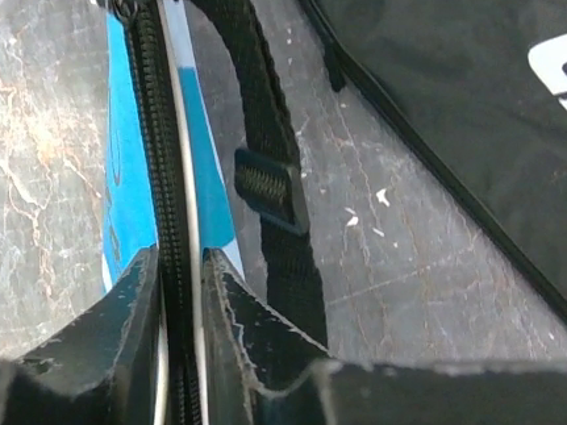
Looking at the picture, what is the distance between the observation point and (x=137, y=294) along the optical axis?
0.349 feet

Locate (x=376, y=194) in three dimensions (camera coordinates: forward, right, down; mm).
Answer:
(376, 57, -12)

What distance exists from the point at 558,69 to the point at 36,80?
32.0cm

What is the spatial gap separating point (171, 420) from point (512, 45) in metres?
0.323

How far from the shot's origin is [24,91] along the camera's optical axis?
0.339 m

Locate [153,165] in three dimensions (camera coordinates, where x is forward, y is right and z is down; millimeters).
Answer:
(127, -30, -11)

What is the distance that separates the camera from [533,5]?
1.205 ft

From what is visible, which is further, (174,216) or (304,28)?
(304,28)

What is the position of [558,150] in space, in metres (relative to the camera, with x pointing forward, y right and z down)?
(0.366, 0.160, -0.037)

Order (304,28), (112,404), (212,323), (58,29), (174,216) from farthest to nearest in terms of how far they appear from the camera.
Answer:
(304,28)
(58,29)
(174,216)
(212,323)
(112,404)

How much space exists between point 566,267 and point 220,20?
322 mm

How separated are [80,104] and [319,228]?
0.170 meters

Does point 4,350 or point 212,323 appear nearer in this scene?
point 212,323

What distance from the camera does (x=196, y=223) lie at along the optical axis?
132 mm

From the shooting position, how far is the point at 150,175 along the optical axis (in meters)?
0.128

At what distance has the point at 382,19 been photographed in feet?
1.198

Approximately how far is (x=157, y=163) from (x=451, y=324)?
0.292 metres

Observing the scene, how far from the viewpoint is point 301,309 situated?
0.519 ft

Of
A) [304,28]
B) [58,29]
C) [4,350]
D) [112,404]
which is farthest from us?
[304,28]

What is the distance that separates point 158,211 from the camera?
0.129m

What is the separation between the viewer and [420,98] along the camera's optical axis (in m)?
0.366

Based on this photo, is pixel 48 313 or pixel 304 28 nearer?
pixel 48 313

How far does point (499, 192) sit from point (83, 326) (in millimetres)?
328
